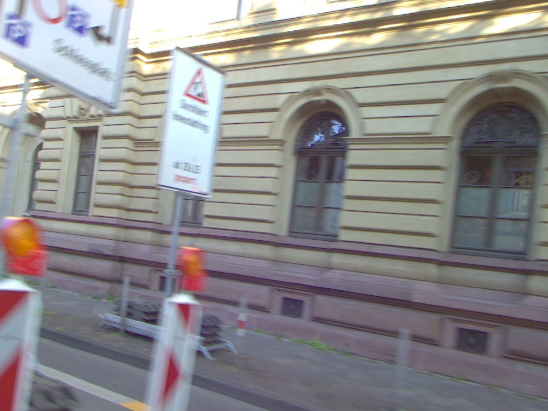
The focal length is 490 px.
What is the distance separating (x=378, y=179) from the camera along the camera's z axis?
348 inches

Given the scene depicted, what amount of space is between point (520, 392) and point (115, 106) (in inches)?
258

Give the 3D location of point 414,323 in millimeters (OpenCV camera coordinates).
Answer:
(2252, 1839, 7980)

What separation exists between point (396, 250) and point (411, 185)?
1082 millimetres

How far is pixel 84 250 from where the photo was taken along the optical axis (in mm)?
11382

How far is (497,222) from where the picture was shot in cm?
837

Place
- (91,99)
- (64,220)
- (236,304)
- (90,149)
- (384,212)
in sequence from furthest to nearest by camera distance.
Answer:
1. (90,149)
2. (64,220)
3. (236,304)
4. (384,212)
5. (91,99)

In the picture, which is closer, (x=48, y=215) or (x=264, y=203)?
(x=264, y=203)

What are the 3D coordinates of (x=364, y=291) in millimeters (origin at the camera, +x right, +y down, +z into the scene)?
(1534, 1411, 8410)

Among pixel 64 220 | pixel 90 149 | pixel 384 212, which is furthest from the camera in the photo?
pixel 90 149

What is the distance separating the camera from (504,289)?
7943mm

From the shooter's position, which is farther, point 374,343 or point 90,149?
point 90,149

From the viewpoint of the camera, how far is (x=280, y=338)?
887 centimetres

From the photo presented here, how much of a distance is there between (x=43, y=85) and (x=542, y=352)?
711 centimetres

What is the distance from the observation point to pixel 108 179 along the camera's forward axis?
11524mm

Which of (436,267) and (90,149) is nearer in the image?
(436,267)

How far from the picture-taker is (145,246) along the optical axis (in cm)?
1112

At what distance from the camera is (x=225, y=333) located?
878 centimetres

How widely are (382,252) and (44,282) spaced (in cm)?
671

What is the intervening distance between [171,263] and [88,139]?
191 inches

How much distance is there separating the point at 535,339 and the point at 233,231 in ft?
18.4

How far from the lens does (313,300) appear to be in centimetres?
892

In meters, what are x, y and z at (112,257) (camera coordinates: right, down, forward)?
(-3.71, 1.13, 11.00)
